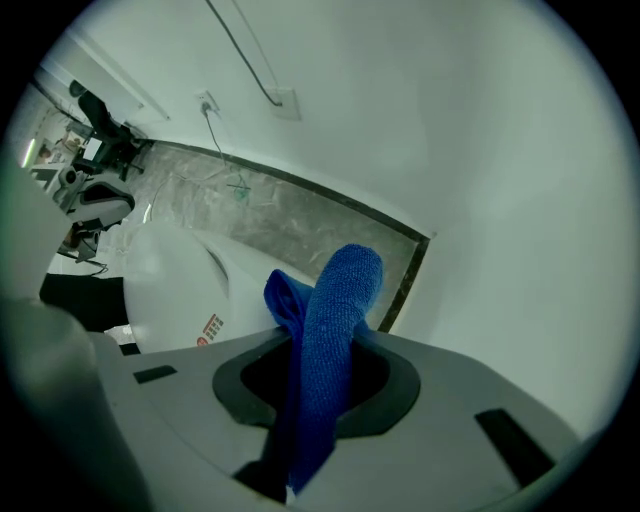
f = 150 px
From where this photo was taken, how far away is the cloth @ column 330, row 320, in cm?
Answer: 8.0 cm.
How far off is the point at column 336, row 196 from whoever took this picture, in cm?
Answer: The point at column 336, row 196 sits about 61.7 cm away.
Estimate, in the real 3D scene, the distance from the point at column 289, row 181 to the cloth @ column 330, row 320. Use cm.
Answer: The distance is about 72.2 cm.
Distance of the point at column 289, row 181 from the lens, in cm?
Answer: Approximately 67.5 cm.
